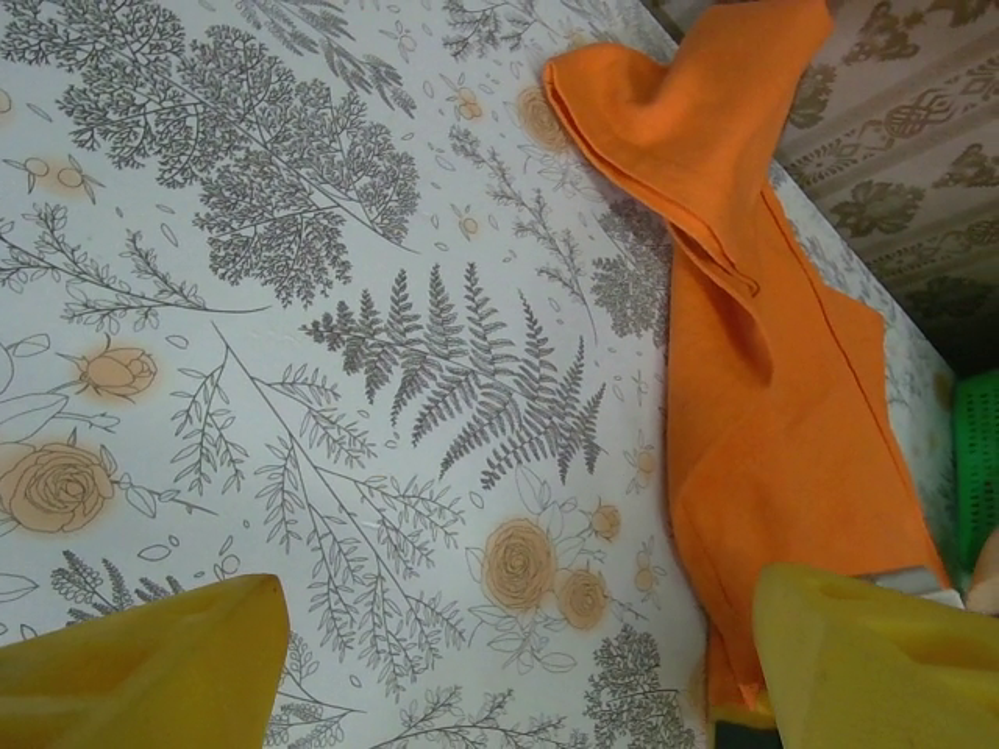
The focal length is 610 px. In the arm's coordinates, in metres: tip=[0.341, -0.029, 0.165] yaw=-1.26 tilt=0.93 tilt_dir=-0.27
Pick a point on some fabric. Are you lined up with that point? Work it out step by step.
Fabric: pixel (789, 472)
Going straight down, the gripper lands at: (261, 574)
Error right in the image ≈ 0.328 m
Error up in the image ≈ 0.054 m
Image right, in the arm's axes = (cos(yaw), sin(yaw)) = (cos(-1.26), sin(-1.26)) = (0.306, -0.952)
Image up, in the arm's axes = (-sin(yaw), cos(yaw)) = (0.952, 0.306)
Move = error right * image right + error up * image up = 0.328 * (0.306, -0.952) + 0.054 * (0.952, 0.306) = (0.152, -0.296) m
Target = tip + move = (0.341, -0.029) + (0.152, -0.296) = (0.493, -0.325) m
Distance to move = sqrt(0.152^2 + (-0.296)^2) = 0.333 m
Lined up (within 0.02 m)? 0.333 >= 0.02, so no
